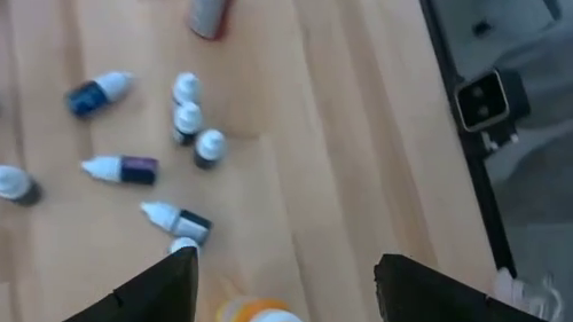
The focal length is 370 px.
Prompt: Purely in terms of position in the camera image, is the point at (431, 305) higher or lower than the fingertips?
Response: lower

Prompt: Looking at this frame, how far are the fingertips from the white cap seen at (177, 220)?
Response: 151 mm

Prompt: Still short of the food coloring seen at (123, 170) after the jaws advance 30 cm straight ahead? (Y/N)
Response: N

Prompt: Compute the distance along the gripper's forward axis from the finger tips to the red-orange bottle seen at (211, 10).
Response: 201 mm

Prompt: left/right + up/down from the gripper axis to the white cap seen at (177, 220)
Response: left by 64 mm, down by 41 mm

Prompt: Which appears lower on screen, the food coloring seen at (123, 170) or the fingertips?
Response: the fingertips

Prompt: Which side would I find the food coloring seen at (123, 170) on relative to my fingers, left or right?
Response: left

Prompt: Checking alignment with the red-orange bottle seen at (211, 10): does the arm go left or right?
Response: left

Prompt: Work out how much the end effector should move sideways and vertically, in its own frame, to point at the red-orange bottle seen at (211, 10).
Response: left by 44 mm, up by 93 mm

